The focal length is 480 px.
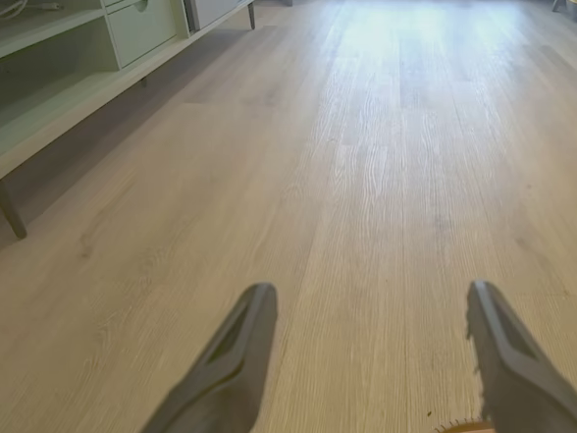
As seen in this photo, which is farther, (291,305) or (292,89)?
(292,89)

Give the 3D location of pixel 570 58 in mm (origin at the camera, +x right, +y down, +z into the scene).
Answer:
(1268, -729, 2004)

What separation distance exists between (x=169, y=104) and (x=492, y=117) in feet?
3.603

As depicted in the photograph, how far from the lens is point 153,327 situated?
2.780ft

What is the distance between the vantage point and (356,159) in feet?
4.298

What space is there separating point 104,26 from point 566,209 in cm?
123.4

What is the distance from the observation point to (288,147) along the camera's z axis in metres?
1.400

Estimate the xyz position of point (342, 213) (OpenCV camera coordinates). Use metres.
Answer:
(0.121, -0.007, 1.081)

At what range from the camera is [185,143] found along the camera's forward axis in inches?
58.16

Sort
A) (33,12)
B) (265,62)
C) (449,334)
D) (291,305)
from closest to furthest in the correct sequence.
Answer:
(449,334)
(291,305)
(33,12)
(265,62)

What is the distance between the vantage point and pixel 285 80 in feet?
6.380

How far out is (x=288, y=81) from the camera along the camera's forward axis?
1921 mm

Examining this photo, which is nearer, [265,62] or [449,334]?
[449,334]

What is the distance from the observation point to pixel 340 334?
775mm

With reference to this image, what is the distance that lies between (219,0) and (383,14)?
1292 millimetres

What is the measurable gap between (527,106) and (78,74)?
4.523ft

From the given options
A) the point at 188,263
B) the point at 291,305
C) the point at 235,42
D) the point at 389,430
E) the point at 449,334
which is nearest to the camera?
the point at 389,430

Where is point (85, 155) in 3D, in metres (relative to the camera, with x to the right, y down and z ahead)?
(-0.552, -0.167, 1.470)

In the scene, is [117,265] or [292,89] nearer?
[117,265]

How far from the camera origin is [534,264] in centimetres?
85.5

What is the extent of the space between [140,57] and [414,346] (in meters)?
1.207

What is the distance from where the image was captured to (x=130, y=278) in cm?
96.7

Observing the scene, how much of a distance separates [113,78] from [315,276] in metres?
0.837
